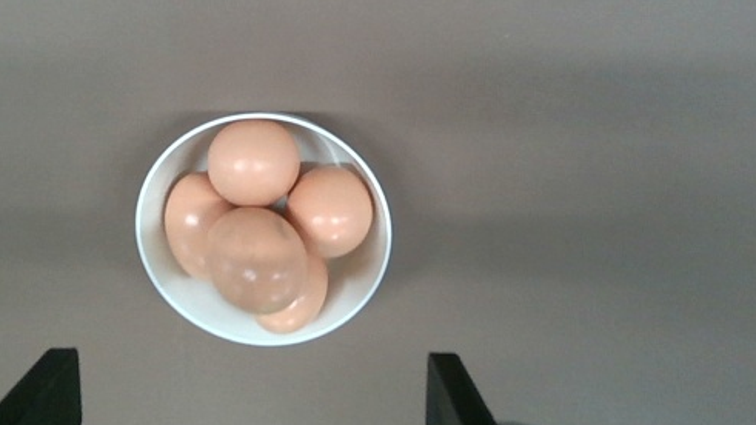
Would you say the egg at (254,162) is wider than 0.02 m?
yep

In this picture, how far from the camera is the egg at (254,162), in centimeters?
approx. 26.1 cm

